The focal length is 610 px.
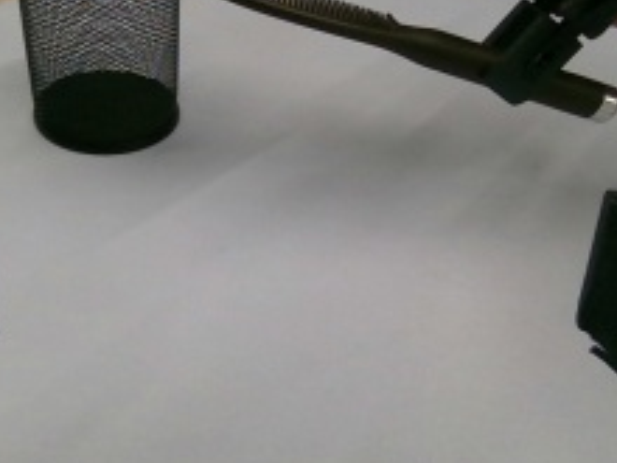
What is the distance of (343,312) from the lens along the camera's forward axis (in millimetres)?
266

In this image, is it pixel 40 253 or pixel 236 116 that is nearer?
pixel 40 253

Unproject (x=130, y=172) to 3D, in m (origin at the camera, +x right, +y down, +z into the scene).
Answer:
(-0.094, -0.031, 0.311)

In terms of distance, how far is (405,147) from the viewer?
36.9 cm

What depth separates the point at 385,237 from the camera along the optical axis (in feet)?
1.005

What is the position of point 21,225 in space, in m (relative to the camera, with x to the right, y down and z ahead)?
(-0.133, -0.002, 0.270)

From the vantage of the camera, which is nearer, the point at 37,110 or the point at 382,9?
the point at 37,110

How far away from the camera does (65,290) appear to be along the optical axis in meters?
0.248

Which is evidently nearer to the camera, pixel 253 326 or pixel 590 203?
pixel 253 326

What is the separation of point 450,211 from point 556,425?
0.401 feet

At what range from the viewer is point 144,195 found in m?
0.301

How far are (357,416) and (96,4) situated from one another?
207 mm

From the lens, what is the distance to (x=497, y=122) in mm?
408

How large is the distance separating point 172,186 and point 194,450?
0.472 ft

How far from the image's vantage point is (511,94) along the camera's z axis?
11.61 inches

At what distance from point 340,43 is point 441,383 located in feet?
0.974

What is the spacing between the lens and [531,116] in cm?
42.1
